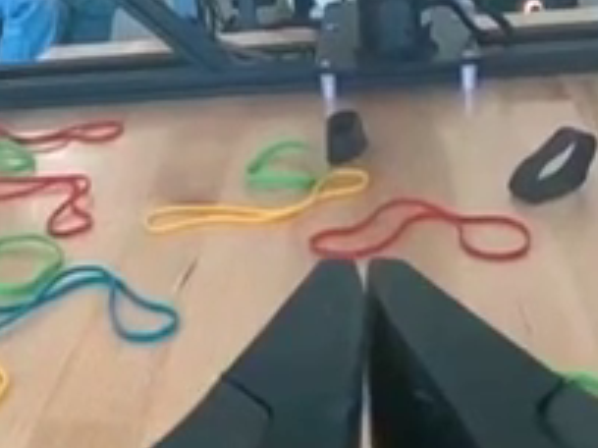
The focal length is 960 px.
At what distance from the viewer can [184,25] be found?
0.75 metres

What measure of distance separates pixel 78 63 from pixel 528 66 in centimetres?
37.4

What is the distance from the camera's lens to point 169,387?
1.365ft

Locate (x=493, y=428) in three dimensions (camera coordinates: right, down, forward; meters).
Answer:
(0.014, 0.015, 0.071)

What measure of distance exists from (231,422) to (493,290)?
40.7cm

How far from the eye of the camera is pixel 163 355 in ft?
1.44

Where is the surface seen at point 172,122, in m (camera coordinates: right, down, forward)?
(-0.096, -0.077, 0.716)

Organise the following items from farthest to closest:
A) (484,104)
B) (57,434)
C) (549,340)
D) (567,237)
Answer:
1. (484,104)
2. (567,237)
3. (549,340)
4. (57,434)

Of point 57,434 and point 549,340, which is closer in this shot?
point 57,434

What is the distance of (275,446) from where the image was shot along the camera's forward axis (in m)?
0.07

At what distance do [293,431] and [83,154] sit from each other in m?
0.63

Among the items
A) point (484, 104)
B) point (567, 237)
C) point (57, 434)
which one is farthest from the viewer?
point (484, 104)

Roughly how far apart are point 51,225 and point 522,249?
273 millimetres

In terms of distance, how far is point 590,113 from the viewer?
0.66 m

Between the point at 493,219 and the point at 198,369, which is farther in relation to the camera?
the point at 493,219

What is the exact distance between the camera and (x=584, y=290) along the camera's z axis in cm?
45.8

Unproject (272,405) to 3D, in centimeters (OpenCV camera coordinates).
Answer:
(-0.2, 1.4, 7.3)

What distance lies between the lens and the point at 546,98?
0.69 metres

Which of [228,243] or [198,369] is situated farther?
[228,243]

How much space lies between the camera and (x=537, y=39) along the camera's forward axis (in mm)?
771

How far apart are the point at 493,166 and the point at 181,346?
0.821ft

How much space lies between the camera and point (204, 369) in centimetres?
42.5

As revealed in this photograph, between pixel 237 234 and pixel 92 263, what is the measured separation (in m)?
0.08
